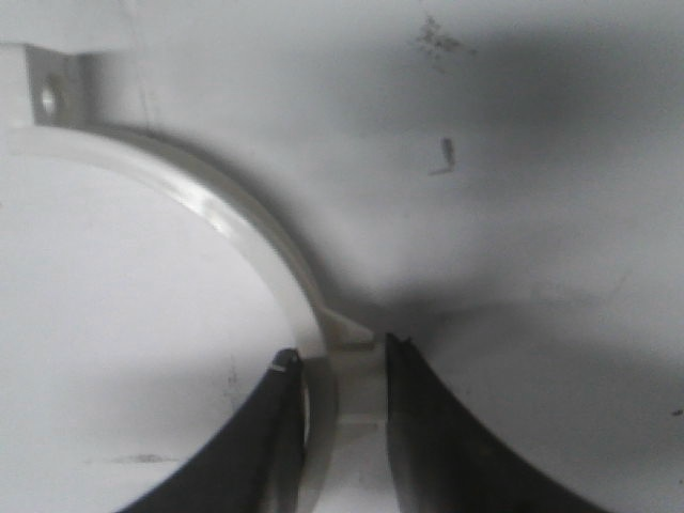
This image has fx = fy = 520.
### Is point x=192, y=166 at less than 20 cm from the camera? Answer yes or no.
yes

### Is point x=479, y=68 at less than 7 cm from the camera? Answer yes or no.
no

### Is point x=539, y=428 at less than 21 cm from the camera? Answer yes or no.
yes

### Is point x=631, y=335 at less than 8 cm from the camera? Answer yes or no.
no

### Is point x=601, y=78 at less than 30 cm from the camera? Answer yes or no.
yes

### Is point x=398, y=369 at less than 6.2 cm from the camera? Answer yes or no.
no

